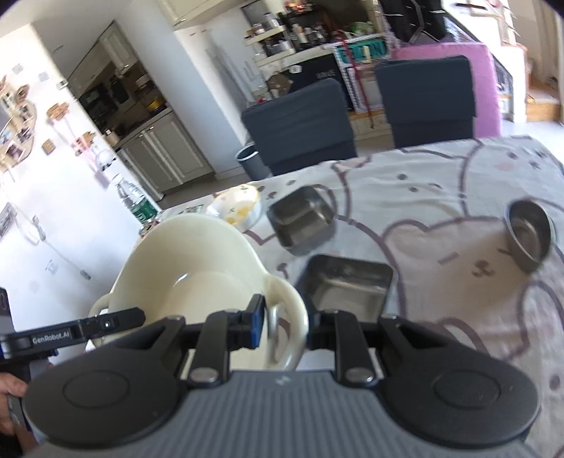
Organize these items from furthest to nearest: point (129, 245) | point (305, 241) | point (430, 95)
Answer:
1. point (129, 245)
2. point (430, 95)
3. point (305, 241)

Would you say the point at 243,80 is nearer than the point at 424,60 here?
No

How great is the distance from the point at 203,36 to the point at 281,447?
2.633m

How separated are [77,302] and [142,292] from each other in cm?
104.9

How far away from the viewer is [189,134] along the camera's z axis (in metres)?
2.267

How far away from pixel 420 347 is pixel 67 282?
1244 mm

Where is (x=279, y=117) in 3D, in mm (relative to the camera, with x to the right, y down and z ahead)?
(-10, -447, 892)

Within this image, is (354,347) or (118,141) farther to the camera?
(118,141)

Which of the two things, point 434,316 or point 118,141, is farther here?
point 118,141

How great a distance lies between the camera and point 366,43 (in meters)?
1.386

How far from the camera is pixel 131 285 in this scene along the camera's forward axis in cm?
19.0

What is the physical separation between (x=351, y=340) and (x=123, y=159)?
10.678ft

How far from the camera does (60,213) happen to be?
0.838m

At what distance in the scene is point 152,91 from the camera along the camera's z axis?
6.419ft

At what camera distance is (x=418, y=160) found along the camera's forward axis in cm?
48.9

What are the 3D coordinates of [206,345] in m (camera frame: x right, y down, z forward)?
(-0.022, 0.031, 0.070)

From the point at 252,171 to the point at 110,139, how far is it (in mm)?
1834

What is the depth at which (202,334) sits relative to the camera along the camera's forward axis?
0.076 metres

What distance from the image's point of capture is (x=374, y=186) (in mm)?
498

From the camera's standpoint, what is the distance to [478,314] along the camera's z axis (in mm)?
260

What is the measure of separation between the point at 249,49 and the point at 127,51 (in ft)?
3.713

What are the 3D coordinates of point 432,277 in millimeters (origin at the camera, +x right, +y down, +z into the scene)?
(215, 55, 327)

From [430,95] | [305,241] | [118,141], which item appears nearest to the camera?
[305,241]
